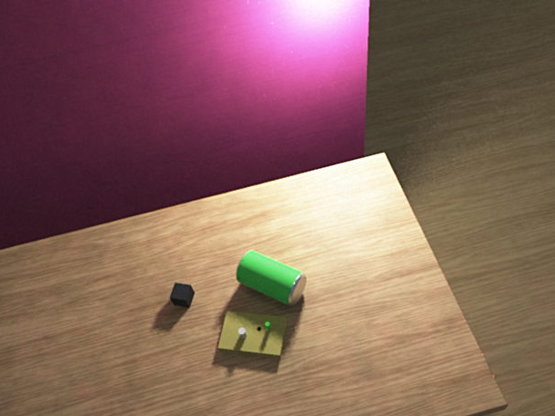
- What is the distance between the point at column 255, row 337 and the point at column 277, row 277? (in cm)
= 11.5
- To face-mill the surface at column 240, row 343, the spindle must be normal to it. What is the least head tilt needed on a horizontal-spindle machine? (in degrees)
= 90
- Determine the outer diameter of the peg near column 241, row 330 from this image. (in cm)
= 1.3
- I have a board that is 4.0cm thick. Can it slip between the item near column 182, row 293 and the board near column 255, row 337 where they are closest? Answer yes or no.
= Yes
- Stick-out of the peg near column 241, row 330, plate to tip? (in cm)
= 1.9
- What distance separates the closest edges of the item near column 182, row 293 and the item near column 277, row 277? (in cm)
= 8.7
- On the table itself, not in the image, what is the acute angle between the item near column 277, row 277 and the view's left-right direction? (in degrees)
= 30
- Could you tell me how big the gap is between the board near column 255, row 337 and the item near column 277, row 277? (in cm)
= 2.1
